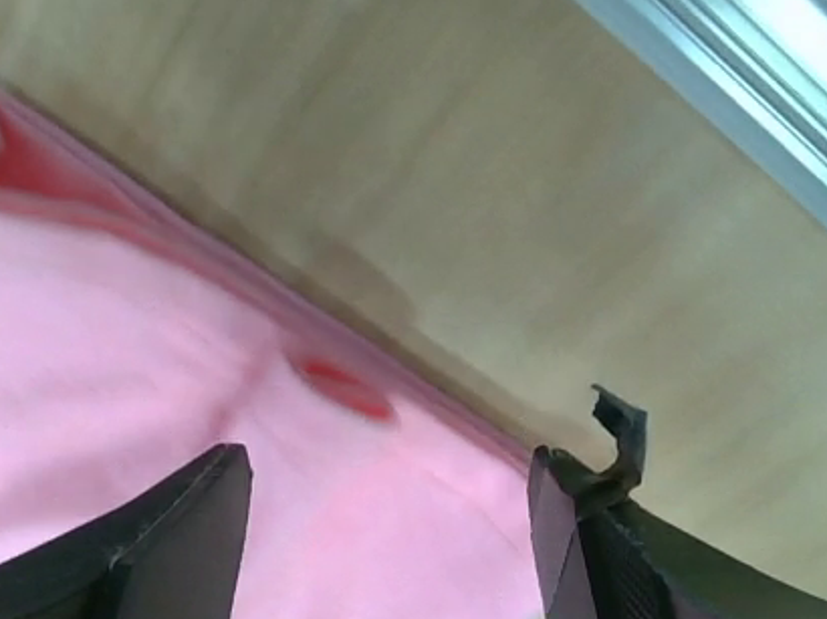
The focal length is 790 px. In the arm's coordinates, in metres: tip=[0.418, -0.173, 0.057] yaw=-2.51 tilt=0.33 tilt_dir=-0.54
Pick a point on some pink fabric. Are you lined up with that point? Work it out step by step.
Pink fabric: at (15, 394)
Spot straight below the gripper: (411, 356)
Error right in the image ≈ -0.101 m
Error up in the image ≈ -0.018 m
Image right, in the arm's axes = (cos(yaw), sin(yaw)) = (cos(-2.51), sin(-2.51)) = (-0.807, -0.590)
Image up, in the arm's axes = (-sin(yaw), cos(yaw)) = (0.590, -0.807)
Move = error right × image right + error up × image up = -0.101 × (-0.807, -0.590) + (-0.018) × (0.590, -0.807) = (0.071, 0.074) m
New position = tip + move = (0.418, -0.173) + (0.071, 0.074) = (0.489, -0.099) m
Length of the move = √(0.071² + 0.074²) = 0.103 m
Lined up (within 0.02 m)? 0.103 ≥ 0.02, so no
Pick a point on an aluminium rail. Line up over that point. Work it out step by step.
Aluminium rail: at (801, 109)
Spot straight below the gripper: (411, 356)
Error right in the image ≈ 0.075 m
Error up in the image ≈ 0.057 m
Image right, in the arm's axes = (cos(yaw), sin(yaw)) = (cos(-2.51), sin(-2.51)) = (-0.807, -0.590)
Image up, in the arm's axes = (-sin(yaw), cos(yaw)) = (0.590, -0.807)
Move = error right × image right + error up × image up = 0.075 × (-0.807, -0.590) + 0.057 × (0.590, -0.807) = (-0.027, -0.090) m
New position = tip + move = (0.418, -0.173) + (-0.027, -0.090) = (0.391, -0.263) m
Length of the move = √((-0.027)² + (-0.090)²) = 0.094 m
Lined up already (within 0.02 m)? 0.094 ≥ 0.02, so no
